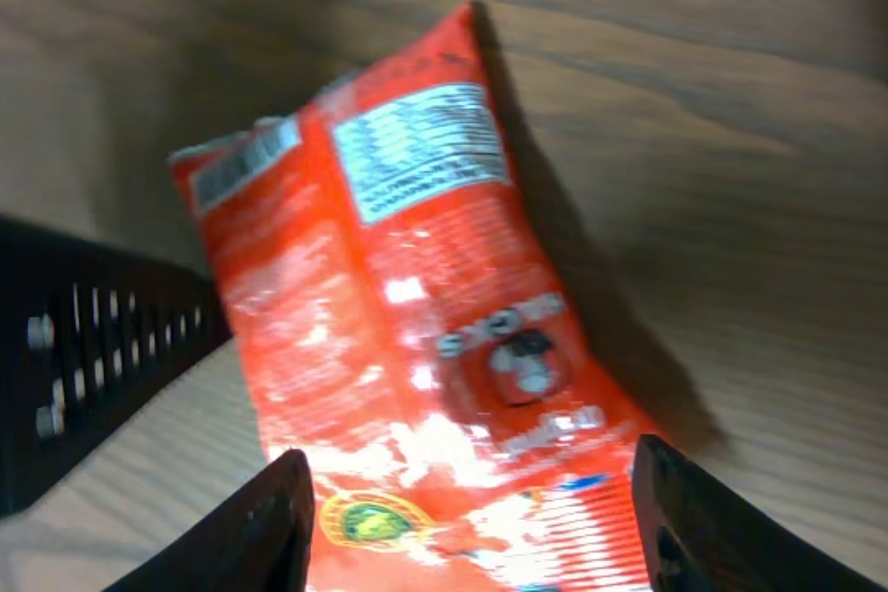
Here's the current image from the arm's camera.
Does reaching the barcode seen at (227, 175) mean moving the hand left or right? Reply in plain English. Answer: To grasp the barcode seen at (227, 175), the jaws have to slide left.
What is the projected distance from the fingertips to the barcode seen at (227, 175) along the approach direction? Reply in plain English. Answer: Along the gripper's pointing direction, the barcode seen at (227, 175) lies ahead of the fingertips by 8.5 centimeters.
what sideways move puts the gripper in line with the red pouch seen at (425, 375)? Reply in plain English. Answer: Relative to the jaws, the side-to-side position of the red pouch is 0.9 centimeters to the left.
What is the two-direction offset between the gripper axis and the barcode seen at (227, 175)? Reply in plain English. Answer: Aligning the claw with the barcode seen at (227, 175) in the gripper's frame takes 6.9 centimeters to the left and 3.8 centimeters up.
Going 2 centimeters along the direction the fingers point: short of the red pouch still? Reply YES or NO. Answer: YES
